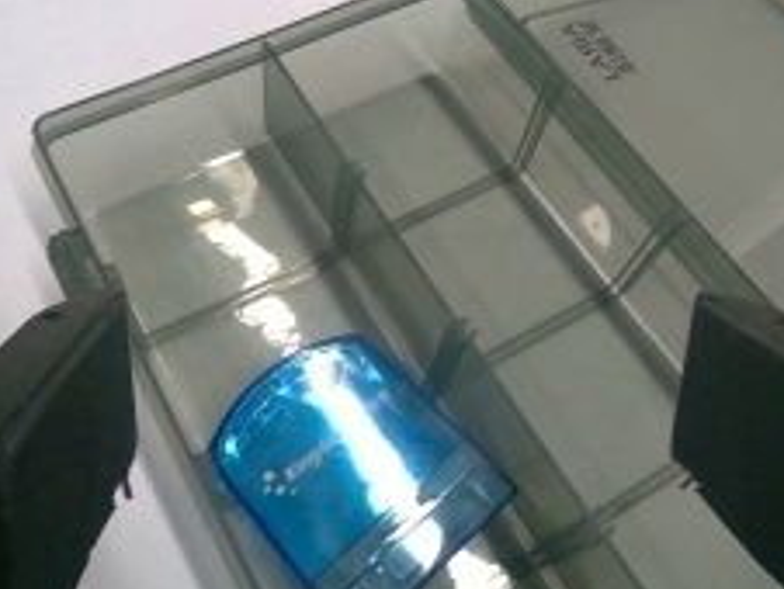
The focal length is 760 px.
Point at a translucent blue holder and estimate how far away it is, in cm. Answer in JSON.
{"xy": [365, 483], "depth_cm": 16.6}
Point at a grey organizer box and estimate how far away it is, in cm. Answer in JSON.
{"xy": [463, 174], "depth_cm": 23.3}
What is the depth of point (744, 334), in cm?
8.6
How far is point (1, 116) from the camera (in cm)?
23.7
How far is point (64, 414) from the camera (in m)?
0.076
